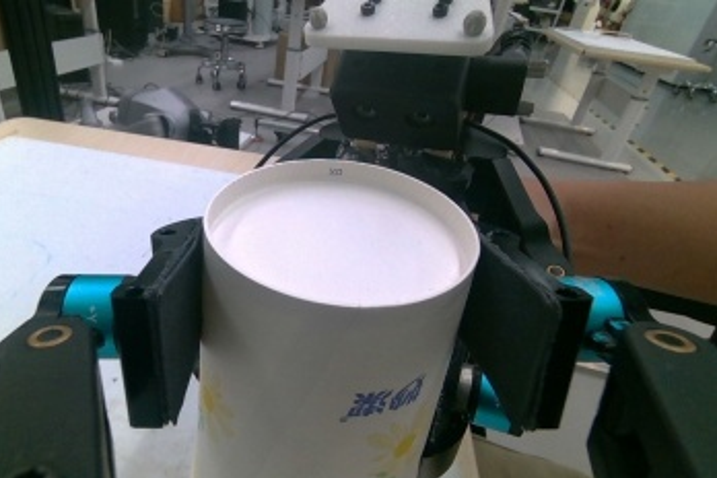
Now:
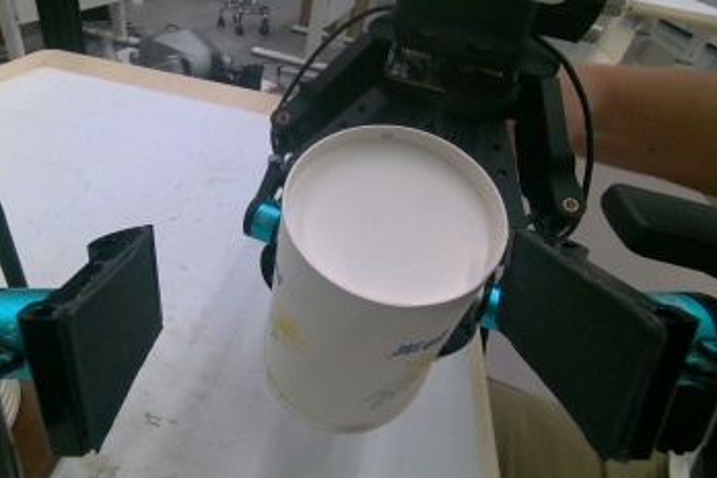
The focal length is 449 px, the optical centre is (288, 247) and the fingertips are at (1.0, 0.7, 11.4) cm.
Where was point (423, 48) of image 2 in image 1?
[368, 135]
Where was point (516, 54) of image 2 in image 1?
[461, 137]
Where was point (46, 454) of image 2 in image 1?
out of view
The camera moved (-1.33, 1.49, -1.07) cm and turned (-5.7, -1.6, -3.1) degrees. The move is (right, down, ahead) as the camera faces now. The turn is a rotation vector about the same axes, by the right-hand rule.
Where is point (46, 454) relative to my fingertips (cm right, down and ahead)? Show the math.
Match in image 1: out of view, so can't triangulate
Depth by eye ≈ 19.1 cm
Right of the camera = (x - centre x) * depth / focal length = (46 - 288) * 19.1 / 449 = -10.3 cm
Down from the camera = (y - centre y) * depth / focal length = (454 - 247) * 19.1 / 449 = 8.8 cm
Offset = (right, down, depth) - fingertips = (-10.3, 8.8, 19.1) - (1.0, 0.7, 11.4) = (-11.3, 8.1, 7.7) cm
Between the fingers? no
